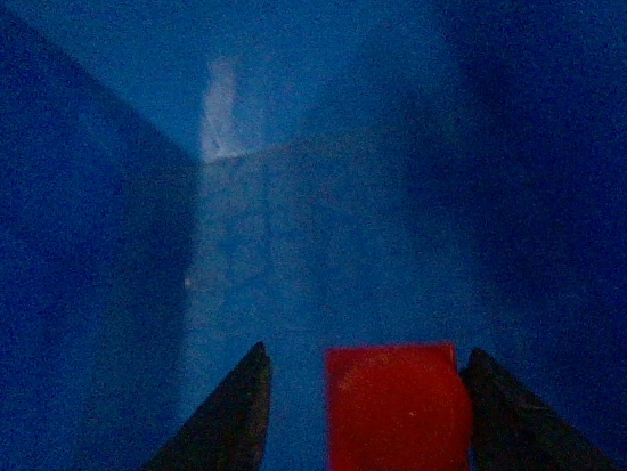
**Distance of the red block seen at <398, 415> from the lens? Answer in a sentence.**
The camera is 8.5 cm from the red block seen at <398, 415>.

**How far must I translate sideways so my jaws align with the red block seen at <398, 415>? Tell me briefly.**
Something like 0.5 cm right.

